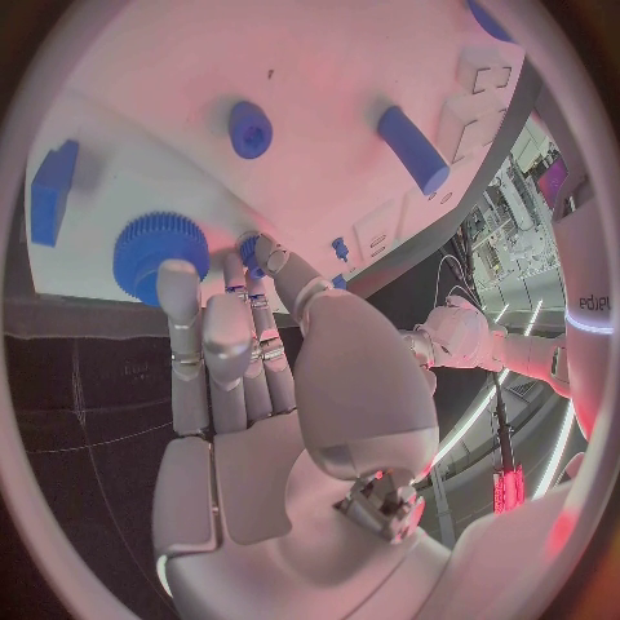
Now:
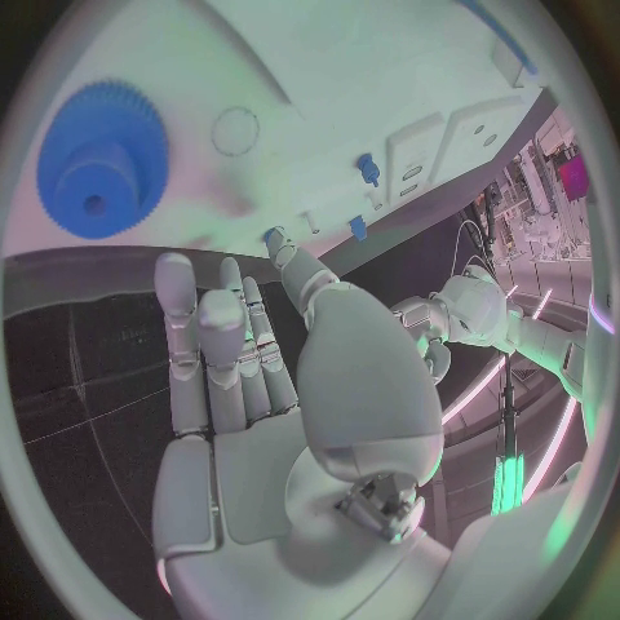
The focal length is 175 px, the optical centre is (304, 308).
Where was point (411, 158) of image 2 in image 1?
[374, 232]
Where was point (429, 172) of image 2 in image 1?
[394, 235]
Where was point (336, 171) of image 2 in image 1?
[316, 252]
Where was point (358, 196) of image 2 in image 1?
[336, 263]
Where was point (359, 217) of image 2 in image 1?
[340, 276]
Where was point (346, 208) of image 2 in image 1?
[328, 272]
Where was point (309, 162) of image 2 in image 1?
[296, 251]
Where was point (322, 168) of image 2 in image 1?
[306, 253]
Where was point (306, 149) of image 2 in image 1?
[294, 245]
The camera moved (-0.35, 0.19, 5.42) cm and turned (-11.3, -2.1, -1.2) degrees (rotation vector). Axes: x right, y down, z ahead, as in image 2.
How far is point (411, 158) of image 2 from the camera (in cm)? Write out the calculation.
Same point in image 1: (374, 232)
Lens distortion: too large to triangulate
Estimated depth ≈ 11.9 cm
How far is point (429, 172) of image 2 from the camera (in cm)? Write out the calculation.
Same point in image 1: (394, 235)
Lens distortion: too large to triangulate
Estimated depth ≈ 15.3 cm
